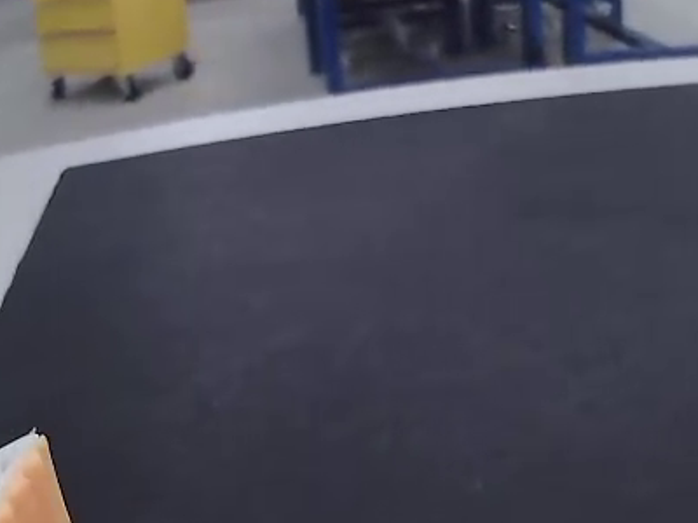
checking depth order, pixel <218, 18> or pixel <264, 286> nearer the camera? Tell me briefly.
The nearer one is pixel <264, 286>.

Give the depth of pixel <684, 248> relative to the camera. Tell me briefly.
It's 0.629m away.

How much is the distance from pixel <30, 63> to pixel <684, 248>? Tell me briefly.
They're about 5.887m apart.

What's the range from the camera to pixel <601, 156>? Tell me briefly.
0.811m or so.

Need the closer of pixel <524, 421> and pixel <505, 89> to the camera. Tell me briefly.
That would be pixel <524, 421>.

Distance between pixel <264, 286> and pixel <505, 89> please
Tell me briefly.
Estimated: 0.500m.

Give the depth of pixel <30, 63> relative to the camera. Tell me briefly.
Somewhere near 5.866m.

Pixel <524, 421> and pixel <218, 18>: distance? Tell me briefly.
Approximately 6.150m.

